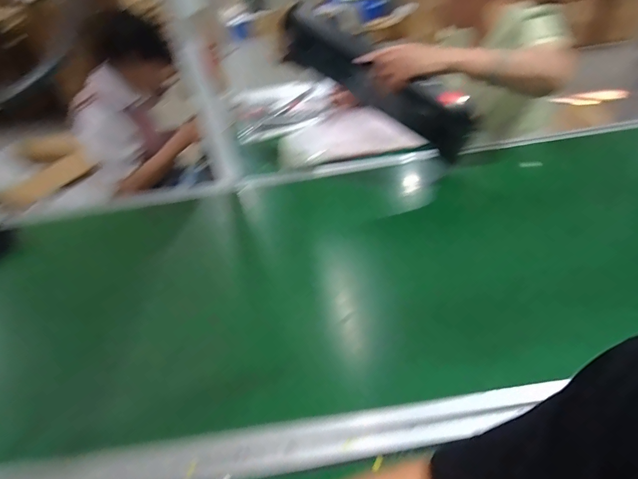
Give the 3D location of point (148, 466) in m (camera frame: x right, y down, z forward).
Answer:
(-0.192, 0.255, 0.409)

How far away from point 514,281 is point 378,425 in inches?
17.76

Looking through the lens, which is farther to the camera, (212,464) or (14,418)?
(14,418)

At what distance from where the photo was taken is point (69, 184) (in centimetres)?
153.2

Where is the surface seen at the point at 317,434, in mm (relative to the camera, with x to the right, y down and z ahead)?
(-1, 219, 408)

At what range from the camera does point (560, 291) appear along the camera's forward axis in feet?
2.10

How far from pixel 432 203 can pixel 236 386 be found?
518 mm

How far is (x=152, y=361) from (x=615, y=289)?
2.465ft

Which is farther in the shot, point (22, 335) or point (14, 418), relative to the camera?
point (22, 335)

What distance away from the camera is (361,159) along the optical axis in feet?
3.09

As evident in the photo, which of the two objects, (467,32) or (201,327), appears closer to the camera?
(201,327)

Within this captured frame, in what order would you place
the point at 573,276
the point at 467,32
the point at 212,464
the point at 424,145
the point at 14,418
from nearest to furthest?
the point at 212,464 < the point at 14,418 < the point at 573,276 < the point at 424,145 < the point at 467,32

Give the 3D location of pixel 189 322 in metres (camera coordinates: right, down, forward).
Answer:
(-0.206, 0.132, 0.578)

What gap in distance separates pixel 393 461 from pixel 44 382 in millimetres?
572

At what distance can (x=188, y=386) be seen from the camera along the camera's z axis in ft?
1.73

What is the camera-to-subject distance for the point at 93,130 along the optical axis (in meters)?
1.13

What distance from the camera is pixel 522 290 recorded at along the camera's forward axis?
0.69 metres

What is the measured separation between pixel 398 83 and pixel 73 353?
776mm

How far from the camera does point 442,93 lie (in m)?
0.67

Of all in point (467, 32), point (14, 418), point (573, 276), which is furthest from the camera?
point (467, 32)

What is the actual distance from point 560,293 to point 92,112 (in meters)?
1.33

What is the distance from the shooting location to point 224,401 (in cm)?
54.4

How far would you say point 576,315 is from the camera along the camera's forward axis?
63.7 cm
